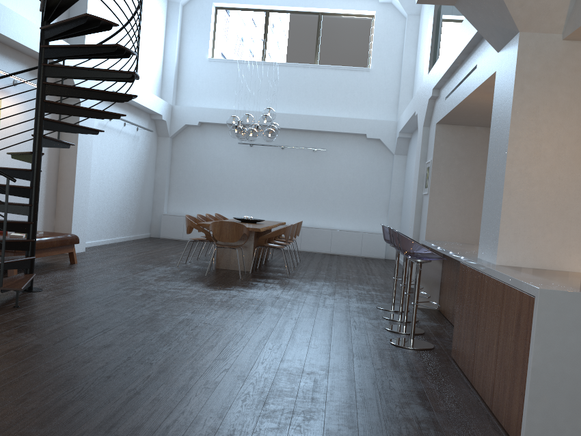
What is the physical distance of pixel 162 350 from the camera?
4.49 metres

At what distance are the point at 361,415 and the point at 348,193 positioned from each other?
11853mm

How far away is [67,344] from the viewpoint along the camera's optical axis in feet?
14.6

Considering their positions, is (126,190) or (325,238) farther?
(325,238)

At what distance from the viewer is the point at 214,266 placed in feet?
33.1

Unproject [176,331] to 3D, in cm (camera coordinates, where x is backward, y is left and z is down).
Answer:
(-515, 97, 97)

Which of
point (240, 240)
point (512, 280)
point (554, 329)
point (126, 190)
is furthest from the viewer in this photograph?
point (126, 190)

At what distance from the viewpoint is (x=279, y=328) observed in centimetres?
566

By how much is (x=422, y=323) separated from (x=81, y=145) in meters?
6.59

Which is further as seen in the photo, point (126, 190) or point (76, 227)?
point (126, 190)

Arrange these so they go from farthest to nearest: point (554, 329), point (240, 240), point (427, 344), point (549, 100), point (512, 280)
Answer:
point (240, 240) > point (427, 344) > point (549, 100) > point (512, 280) > point (554, 329)

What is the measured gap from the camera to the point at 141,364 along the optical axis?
4091 mm

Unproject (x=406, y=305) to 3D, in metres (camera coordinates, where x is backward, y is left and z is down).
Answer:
(-6.07, -1.16, 0.87)

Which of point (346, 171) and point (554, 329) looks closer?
point (554, 329)

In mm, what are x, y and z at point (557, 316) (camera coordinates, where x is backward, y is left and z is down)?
(-3076, -1347, 499)

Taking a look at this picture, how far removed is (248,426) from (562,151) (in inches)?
116

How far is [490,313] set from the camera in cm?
398

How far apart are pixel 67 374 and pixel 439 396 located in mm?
2384

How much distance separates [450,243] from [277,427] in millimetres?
4490

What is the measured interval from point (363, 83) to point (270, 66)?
2.38 m

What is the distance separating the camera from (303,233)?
583 inches

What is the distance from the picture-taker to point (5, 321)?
497cm

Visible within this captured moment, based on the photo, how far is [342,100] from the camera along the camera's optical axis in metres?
15.1
